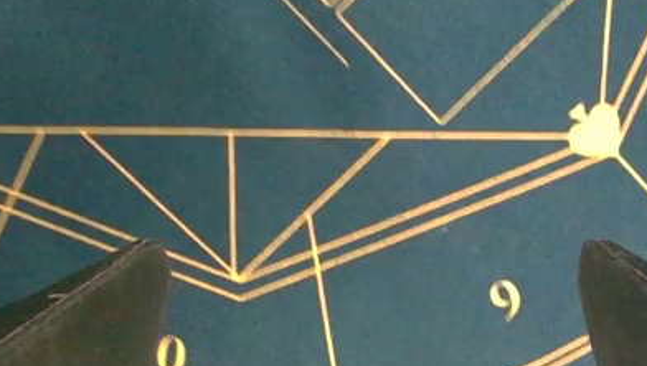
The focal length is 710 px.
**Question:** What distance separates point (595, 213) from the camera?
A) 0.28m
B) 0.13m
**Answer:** A

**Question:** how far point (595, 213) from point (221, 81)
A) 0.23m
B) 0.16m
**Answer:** B

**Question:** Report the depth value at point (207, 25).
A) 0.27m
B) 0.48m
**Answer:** A

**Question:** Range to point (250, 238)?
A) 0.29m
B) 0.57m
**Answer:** A

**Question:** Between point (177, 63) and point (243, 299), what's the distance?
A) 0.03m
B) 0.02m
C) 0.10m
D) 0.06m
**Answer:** C

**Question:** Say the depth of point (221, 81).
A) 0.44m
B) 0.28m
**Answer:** B

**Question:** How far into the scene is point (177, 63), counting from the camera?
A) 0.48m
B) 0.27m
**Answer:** B

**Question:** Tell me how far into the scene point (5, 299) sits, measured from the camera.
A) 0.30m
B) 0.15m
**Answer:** A

